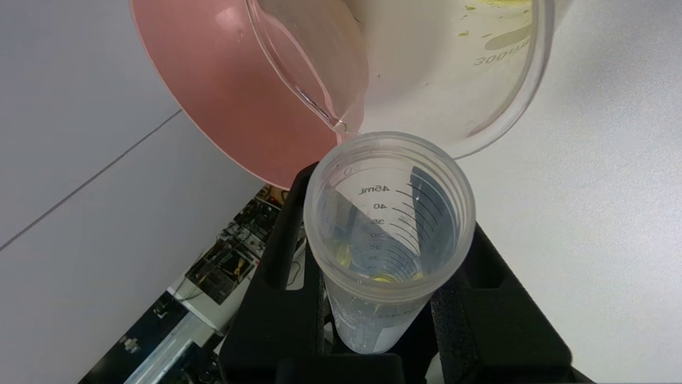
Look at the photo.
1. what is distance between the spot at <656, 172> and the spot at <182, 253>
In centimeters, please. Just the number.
63.3
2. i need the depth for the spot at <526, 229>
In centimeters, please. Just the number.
26.0
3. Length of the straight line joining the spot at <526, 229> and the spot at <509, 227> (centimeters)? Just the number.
1.2
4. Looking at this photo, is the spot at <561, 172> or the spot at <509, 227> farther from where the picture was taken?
spot at <509, 227>
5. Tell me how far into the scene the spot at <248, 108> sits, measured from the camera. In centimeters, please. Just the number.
27.2
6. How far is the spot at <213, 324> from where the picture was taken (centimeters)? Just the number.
236.2
